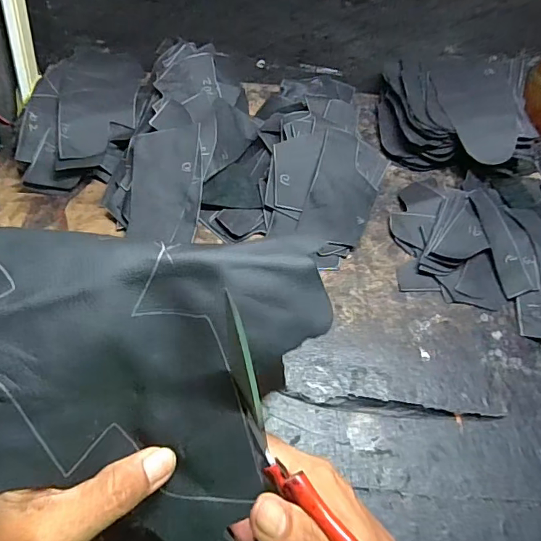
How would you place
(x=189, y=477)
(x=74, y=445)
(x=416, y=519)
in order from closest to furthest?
(x=74, y=445) < (x=189, y=477) < (x=416, y=519)

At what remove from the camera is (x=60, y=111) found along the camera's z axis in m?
0.497

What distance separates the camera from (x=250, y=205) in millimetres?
515

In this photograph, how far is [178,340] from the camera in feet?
0.656

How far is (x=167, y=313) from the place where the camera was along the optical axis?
19.8cm

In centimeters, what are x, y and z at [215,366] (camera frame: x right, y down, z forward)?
(-2.5, 4.2, 20.3)

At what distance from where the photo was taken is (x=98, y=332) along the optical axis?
18.6 cm

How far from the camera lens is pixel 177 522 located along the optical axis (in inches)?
8.23

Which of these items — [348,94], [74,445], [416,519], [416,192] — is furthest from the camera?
[348,94]

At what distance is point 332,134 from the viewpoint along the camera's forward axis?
0.514 meters

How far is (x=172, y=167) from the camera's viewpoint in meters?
0.492

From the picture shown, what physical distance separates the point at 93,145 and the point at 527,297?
0.506m

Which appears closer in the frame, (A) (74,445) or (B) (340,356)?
(A) (74,445)

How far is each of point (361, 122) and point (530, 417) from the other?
42.2cm

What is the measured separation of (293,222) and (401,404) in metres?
0.213

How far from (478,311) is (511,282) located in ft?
0.167

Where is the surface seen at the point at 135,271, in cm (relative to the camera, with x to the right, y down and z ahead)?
(-5.9, 0.0, 19.2)

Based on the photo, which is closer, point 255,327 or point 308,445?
point 255,327

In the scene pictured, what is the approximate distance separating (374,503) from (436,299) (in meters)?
0.214

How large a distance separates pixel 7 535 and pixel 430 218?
478mm

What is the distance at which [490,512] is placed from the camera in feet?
1.249

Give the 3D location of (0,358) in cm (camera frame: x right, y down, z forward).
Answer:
(-10.6, 3.4, 17.1)

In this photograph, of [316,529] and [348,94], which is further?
[348,94]
